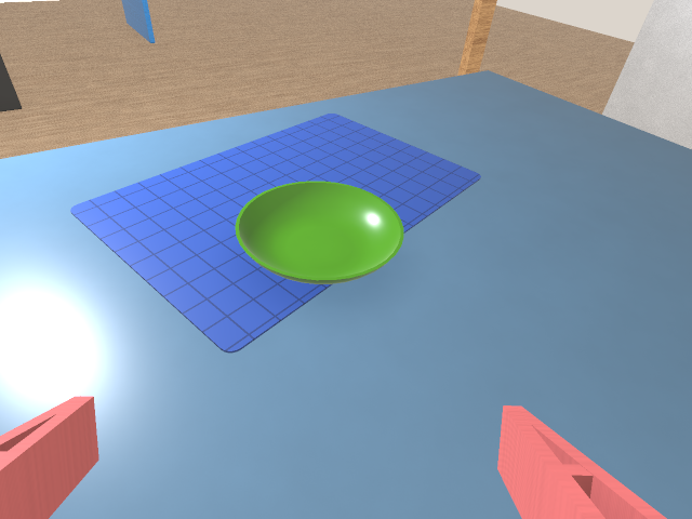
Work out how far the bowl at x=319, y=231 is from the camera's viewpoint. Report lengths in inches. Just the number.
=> 16.5
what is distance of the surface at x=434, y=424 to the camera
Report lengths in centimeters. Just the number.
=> 28.0
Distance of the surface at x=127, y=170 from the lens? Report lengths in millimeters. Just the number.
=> 490
